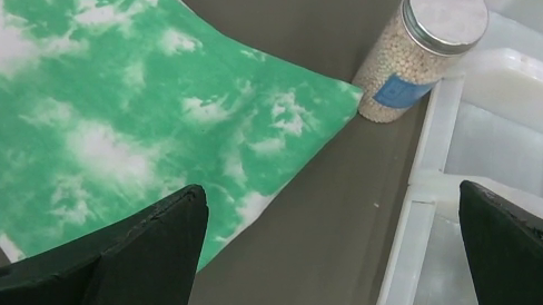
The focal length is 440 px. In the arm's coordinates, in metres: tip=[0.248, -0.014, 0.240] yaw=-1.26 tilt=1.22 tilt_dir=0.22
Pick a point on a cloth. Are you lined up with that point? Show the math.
Cloth: at (111, 100)
Spot straight below the gripper: (269, 250)
Offset right in the picture ≈ -0.131 m
Offset up in the picture ≈ 0.107 m
Picture right, in the arm's axes = (cos(yaw), sin(yaw)) = (cos(-1.26), sin(-1.26)) = (0.306, -0.952)
Picture up, in the arm's axes = (-sin(yaw), cos(yaw)) = (0.952, 0.306)
Move = offset right · picture right + offset up · picture up = -0.131 · (0.306, -0.952) + 0.107 · (0.952, 0.306) = (0.062, 0.157) m
New position = tip + move = (0.248, -0.014) + (0.062, 0.157) = (0.310, 0.143) m
Distance to move = √(0.062² + 0.157²) = 0.169 m
Lined up (within 0.02 m)? 0.169 ≥ 0.02, so no
